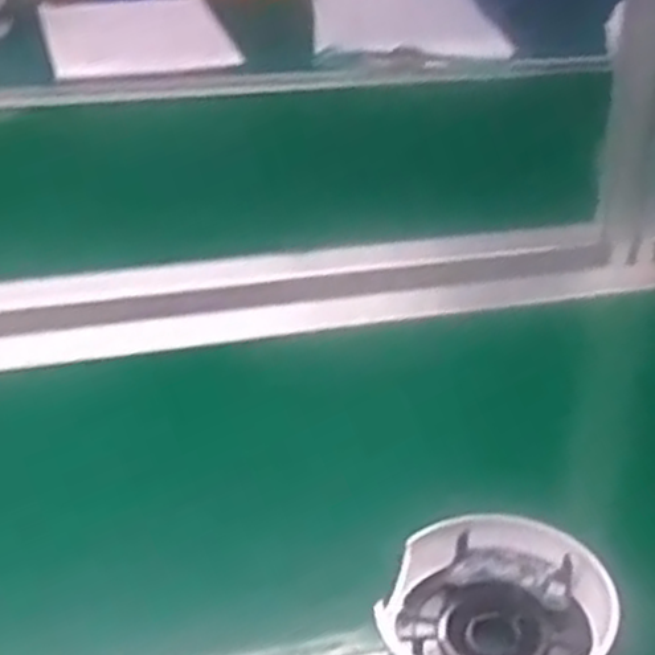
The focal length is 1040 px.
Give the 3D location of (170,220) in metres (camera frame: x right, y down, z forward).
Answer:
(-0.207, -0.144, 1.454)

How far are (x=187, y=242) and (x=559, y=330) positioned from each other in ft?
2.23

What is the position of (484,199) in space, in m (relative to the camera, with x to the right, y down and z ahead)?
(0.204, -0.166, 1.328)

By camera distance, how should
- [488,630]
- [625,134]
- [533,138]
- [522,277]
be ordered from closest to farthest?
[488,630] < [625,134] < [522,277] < [533,138]

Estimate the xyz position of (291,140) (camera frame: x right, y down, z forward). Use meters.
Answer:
(-0.042, -0.244, 1.389)

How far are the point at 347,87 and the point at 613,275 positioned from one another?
0.55m

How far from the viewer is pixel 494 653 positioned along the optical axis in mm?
516

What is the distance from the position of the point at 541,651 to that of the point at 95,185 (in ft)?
3.48

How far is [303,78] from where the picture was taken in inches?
51.15

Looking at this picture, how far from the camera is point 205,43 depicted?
4.362 feet

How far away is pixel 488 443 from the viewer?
100.9 cm

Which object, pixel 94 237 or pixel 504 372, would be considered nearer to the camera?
pixel 504 372

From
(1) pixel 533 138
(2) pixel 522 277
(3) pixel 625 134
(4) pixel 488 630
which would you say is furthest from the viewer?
(1) pixel 533 138

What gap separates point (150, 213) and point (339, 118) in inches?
11.56

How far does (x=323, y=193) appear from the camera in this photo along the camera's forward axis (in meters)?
1.41

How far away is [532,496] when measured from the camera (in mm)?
992

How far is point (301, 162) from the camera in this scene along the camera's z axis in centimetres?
139.6

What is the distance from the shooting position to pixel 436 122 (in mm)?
1308

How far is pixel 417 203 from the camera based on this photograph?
137.3 cm

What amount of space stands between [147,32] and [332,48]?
0.784 feet

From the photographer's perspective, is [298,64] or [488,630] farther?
[298,64]

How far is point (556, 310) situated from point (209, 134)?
2.104 ft

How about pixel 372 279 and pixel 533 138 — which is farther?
pixel 533 138
